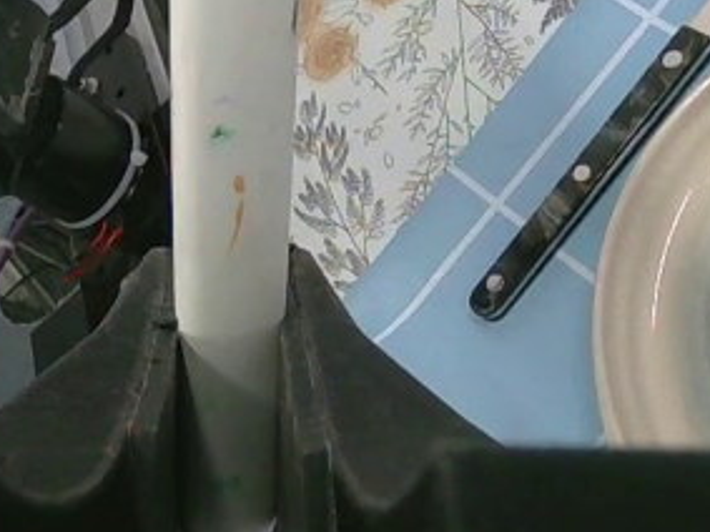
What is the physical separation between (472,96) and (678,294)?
0.406ft

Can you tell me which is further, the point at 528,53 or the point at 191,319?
the point at 528,53

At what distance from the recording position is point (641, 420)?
283 millimetres

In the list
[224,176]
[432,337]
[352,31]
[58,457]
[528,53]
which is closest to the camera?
[58,457]

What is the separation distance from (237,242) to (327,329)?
0.02 metres

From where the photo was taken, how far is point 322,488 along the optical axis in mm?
70

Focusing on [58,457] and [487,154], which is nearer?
[58,457]

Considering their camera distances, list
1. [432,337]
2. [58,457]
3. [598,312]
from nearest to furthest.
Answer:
1. [58,457]
2. [598,312]
3. [432,337]

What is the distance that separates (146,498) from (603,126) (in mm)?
279

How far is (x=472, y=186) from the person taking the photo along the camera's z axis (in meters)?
0.36

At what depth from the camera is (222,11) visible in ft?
0.29

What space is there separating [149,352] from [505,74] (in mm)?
297

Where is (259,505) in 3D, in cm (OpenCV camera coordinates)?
(-1.1, 2.8, 11.8)

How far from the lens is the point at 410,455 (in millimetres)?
79

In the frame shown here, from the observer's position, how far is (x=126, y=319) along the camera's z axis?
0.367 ft

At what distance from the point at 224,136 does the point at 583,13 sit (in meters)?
0.28

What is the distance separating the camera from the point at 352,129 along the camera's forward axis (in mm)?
414

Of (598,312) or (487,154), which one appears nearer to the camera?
(598,312)

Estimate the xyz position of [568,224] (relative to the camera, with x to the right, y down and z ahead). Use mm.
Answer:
(69, -14, 330)

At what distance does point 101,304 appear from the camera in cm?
46.9

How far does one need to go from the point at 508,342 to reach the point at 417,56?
136 millimetres

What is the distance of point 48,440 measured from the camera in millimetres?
78

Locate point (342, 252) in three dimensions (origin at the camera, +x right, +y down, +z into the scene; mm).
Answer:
(-5, -6, 394)
